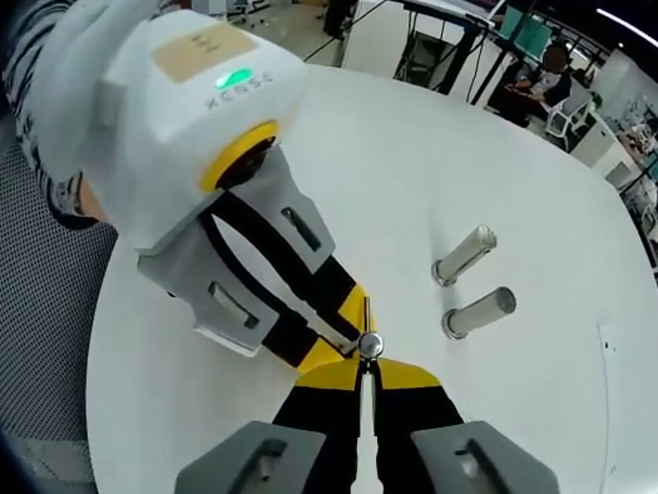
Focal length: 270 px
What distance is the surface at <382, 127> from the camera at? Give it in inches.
12.1
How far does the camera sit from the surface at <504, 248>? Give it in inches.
9.5
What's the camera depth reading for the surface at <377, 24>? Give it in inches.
49.9
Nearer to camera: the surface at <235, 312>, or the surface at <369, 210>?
surface at <235, 312>
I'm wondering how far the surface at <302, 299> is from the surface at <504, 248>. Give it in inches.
9.0
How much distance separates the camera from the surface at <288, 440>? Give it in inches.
2.0
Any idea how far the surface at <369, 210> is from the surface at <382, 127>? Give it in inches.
5.6
